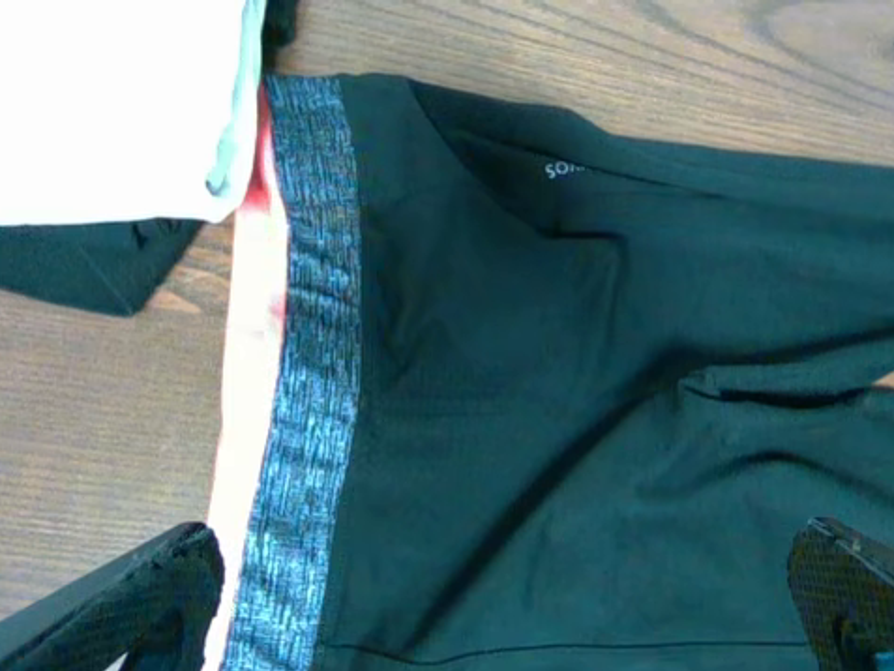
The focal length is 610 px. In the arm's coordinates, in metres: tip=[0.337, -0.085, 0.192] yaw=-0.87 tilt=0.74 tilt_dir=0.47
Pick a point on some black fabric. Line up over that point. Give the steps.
Black fabric: at (647, 302)
Where the gripper would land: (417, 519)
Error right in the picture ≈ 0.118 m
Error up in the picture ≈ 0.114 m
Picture right, in the arm's axes = (cos(yaw), sin(yaw)) = (cos(-0.87), sin(-0.87)) = (0.645, -0.764)
Picture up, in the arm's axes = (-sin(yaw), cos(yaw)) = (0.764, 0.645)
Move = error right × picture right + error up × picture up = 0.118 × (0.645, -0.764) + 0.114 × (0.764, 0.645) = (0.163, -0.017) m
Target = tip + move = (0.337, -0.085) + (0.163, -0.017) = (0.500, -0.102) m
Length of the move = √(0.163² + (-0.017)²) = 0.164 m
Lined up before the move (within 0.02 m)? 0.164 ≥ 0.02, so no
